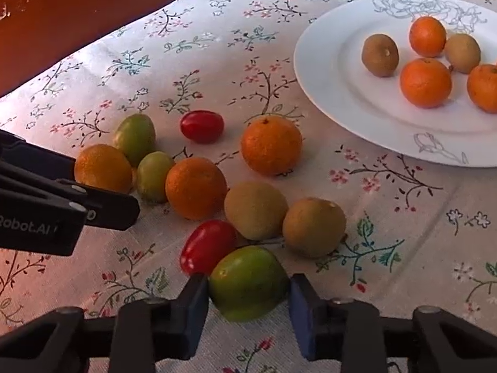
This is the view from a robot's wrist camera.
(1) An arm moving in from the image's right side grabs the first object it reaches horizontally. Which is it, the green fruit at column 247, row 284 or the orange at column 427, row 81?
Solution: the orange
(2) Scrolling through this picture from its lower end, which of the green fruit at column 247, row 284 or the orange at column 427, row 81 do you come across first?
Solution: the green fruit
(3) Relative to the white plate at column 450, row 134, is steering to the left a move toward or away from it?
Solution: away from
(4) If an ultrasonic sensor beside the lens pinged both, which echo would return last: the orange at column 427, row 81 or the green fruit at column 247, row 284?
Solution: the orange
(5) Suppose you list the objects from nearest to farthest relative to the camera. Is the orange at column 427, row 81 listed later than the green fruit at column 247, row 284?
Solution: yes
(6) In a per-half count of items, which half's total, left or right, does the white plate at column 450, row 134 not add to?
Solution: left
